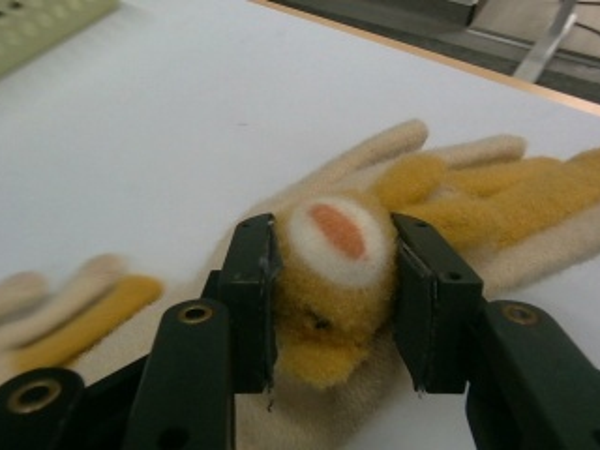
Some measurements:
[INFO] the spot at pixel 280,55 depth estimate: 12.4 inches.
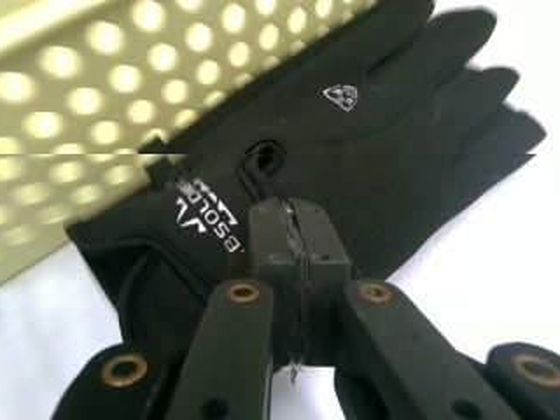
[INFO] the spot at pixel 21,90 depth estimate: 4.0 inches.
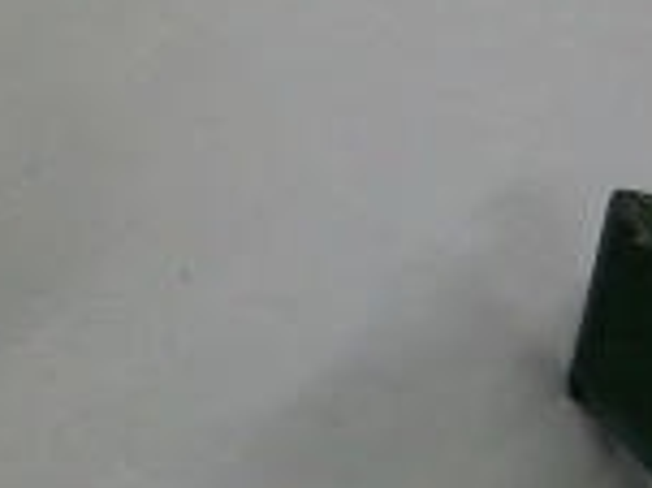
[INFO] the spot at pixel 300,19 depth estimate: 4.8 inches.
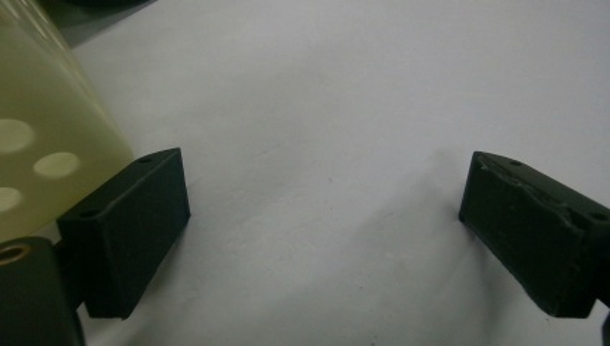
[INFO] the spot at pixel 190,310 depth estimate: 3.5 inches.
